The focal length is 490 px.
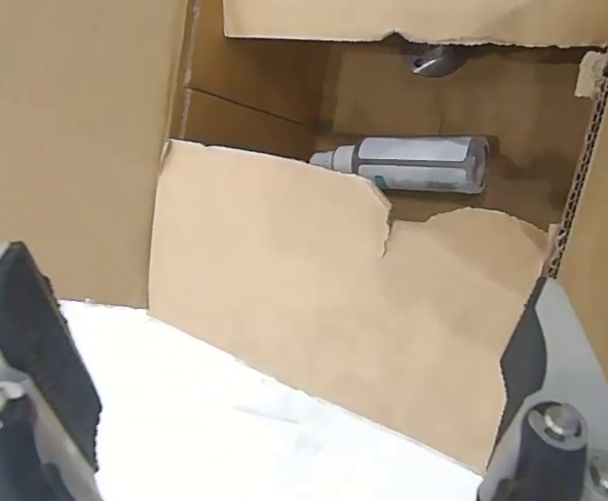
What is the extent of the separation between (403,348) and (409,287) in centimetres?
3.0

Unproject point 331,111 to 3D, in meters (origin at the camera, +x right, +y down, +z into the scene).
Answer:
(0.024, -0.121, 0.432)

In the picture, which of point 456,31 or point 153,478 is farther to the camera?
point 153,478

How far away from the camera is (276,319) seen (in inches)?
10.71

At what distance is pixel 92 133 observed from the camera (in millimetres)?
315

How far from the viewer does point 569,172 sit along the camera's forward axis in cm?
33.6

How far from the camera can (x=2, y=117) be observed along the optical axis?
304mm

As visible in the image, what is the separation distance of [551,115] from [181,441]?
1.599 feet

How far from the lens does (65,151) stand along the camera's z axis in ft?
1.033

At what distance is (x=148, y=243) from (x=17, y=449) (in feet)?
0.879

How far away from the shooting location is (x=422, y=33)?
9.39 inches

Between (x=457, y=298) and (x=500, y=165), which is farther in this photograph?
(x=500, y=165)

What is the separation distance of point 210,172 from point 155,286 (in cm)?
8.9

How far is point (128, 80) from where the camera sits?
1.021 feet

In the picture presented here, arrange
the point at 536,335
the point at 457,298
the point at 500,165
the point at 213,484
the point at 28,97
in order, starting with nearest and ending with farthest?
the point at 536,335, the point at 457,298, the point at 28,97, the point at 500,165, the point at 213,484

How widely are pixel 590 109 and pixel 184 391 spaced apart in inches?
18.30

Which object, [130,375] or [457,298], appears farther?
[130,375]

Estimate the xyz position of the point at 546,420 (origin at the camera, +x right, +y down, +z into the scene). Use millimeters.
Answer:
(41, 29, 83)

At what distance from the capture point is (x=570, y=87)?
1.084 ft

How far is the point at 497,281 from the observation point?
0.687 ft

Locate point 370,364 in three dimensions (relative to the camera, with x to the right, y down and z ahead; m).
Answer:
(0.033, 0.057, 0.244)

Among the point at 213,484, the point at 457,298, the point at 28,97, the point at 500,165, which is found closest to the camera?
the point at 457,298

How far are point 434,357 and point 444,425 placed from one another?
0.033m
